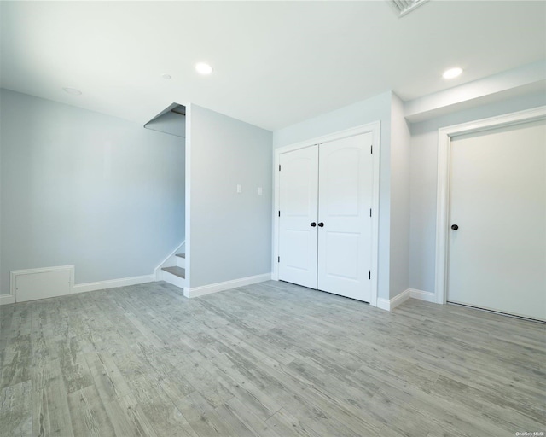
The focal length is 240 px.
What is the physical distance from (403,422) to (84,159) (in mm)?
4282

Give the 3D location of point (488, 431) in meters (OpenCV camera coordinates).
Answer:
(1.04, 1.02, 1.16)

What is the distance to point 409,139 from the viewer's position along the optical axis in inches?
122

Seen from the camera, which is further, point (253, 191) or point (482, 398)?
point (253, 191)

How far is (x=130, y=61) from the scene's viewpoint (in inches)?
87.1

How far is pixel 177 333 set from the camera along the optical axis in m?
2.15

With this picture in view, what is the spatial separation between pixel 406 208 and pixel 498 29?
1.79m

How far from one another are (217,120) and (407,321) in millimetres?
3298

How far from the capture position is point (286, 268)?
382 centimetres

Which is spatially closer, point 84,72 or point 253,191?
point 84,72

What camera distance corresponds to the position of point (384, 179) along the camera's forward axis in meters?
2.73

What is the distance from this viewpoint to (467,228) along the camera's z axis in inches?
111

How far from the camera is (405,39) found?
1912mm

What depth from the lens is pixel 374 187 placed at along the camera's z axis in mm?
2791

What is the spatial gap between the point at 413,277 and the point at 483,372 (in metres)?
1.59

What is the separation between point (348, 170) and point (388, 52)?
1288mm

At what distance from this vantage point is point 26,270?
2898 mm

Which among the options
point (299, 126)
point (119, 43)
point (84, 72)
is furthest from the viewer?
point (299, 126)

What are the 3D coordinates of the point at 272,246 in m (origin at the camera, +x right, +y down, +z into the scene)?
(-0.01, 0.47, 4.04)

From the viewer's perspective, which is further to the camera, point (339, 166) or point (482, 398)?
point (339, 166)

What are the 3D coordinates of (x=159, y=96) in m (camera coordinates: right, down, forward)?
(-1.37, -1.46, 2.90)

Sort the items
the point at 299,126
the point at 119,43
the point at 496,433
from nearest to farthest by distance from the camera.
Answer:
the point at 496,433, the point at 119,43, the point at 299,126

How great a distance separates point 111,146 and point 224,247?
2.23m
